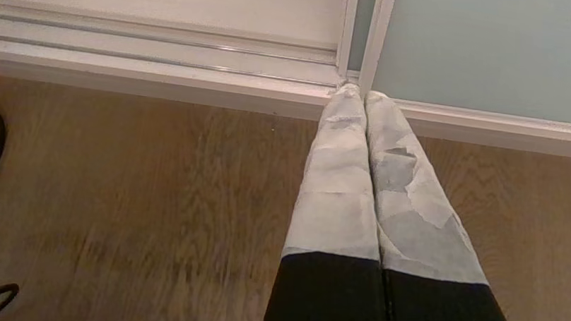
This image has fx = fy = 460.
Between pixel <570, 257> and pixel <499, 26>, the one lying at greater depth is pixel <570, 257>.
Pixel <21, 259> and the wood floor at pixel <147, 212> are 183 mm apart.
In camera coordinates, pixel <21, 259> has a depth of 694 mm.
